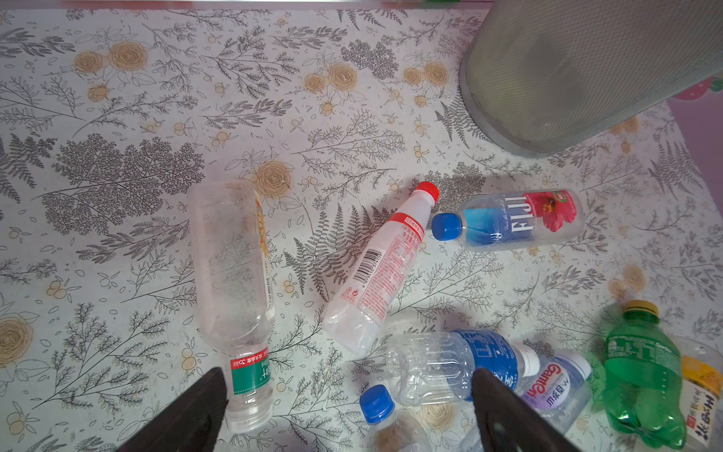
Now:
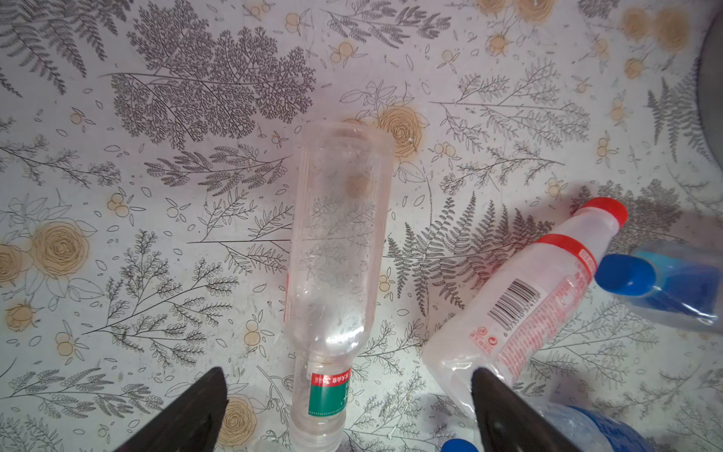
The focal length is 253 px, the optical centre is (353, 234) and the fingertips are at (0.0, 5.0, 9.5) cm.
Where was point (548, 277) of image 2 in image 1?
[386, 241]
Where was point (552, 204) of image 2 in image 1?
[396, 196]
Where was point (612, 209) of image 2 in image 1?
[426, 187]
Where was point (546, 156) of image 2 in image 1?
[382, 166]
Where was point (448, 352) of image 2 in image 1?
[331, 313]
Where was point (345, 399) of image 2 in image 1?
[264, 377]
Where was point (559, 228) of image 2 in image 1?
[398, 210]
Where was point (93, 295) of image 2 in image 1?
[40, 370]
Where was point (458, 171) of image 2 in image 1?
[323, 192]
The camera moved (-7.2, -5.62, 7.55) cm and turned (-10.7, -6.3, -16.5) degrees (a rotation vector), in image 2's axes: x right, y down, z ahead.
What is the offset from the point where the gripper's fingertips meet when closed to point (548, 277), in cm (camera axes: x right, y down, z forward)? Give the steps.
In image 1: (386, 241)
Lens distortion: small
Without the rotation = (386, 241) rotated by (10.7, 6.3, 16.5) degrees = (418, 207)
Parallax in x = 418 - 548 = -130 px
Pixels from centre = 418 - 353 = 65 px
Depth = (focal length * move right - pixels from centre * move ahead) / parallax = (253 * (-7.2) - 65 * 7.55) / (-130) = (-1821.6 - 490.75) / (-130) = -2312.35 / (-130) = 17.8 cm
Right of the camera ≈ 13.8 cm
Down from the camera ≈ 2.8 cm
Offset = (right, down, depth) - fingertips = (13.8, 2.8, 17.8) - (0.0, 5.0, 9.5) = (13.8, -2.2, 8.3) cm
Would the fingertips close on that exact spot? no
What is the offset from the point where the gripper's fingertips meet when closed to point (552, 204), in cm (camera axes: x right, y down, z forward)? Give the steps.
In image 1: (396, 196)
Lens distortion: small
Without the rotation = (396, 196) rotated by (10.7, 6.3, 16.5) degrees = (444, 164)
Parallax in x = 444 - 552 = -108 px
Pixels from centre = 444 - 353 = 91 px
Depth = (focal length * move right - pixels from centre * move ahead) / parallax = (253 * (-7.2) - 91 * 7.55) / (-108) = (-1821.6 - 687.05) / (-108) = -2508.65 / (-108) = 23.2 cm
Right of the camera ≈ 18.4 cm
Down from the camera ≈ -2.6 cm
Offset = (right, down, depth) - fingertips = (18.4, -2.6, 23.2) - (0.0, 5.0, 9.5) = (18.4, -7.6, 13.7) cm
Would the fingertips close on that exact spot? no
